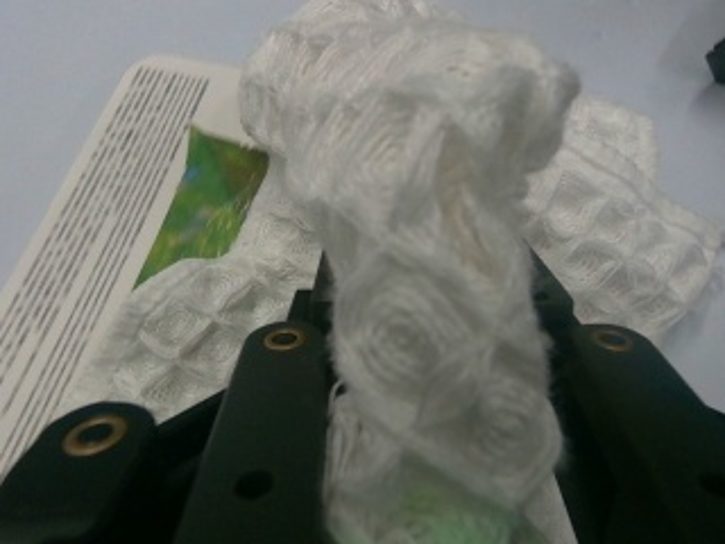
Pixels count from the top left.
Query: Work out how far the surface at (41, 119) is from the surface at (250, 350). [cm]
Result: 12.7 cm.
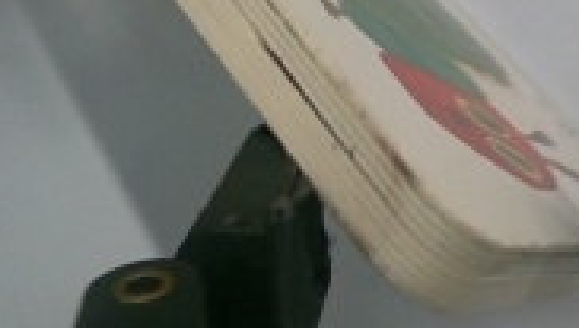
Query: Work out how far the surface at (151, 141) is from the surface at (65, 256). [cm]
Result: 4.1 cm.
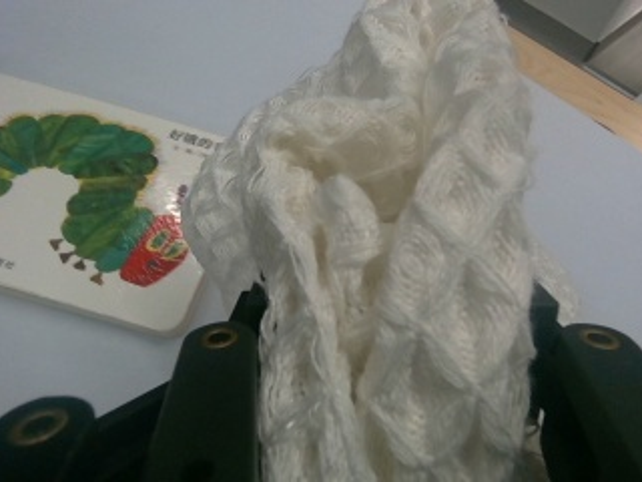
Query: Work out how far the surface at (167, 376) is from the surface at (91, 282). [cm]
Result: 5.9 cm.
